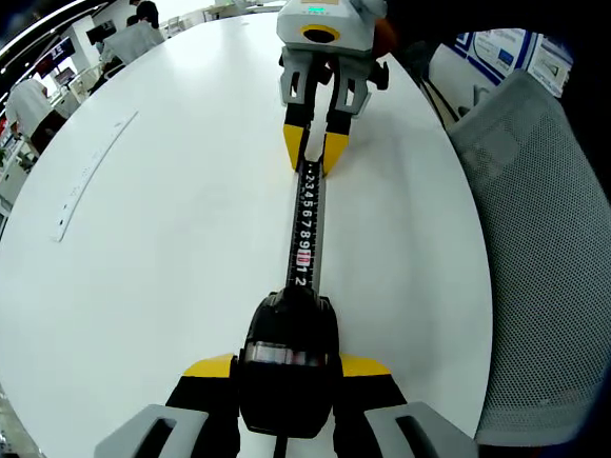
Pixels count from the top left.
Find the depth of point (146, 384). Tell me briefly.
Estimated at 12.5 cm.
please estimate depth for point (204, 113)
Tell me briefly.
Approximately 29.5 cm.
Determine the distance from point (118, 203) to point (146, 384). Tell me briefly.
roughly 22.2 cm
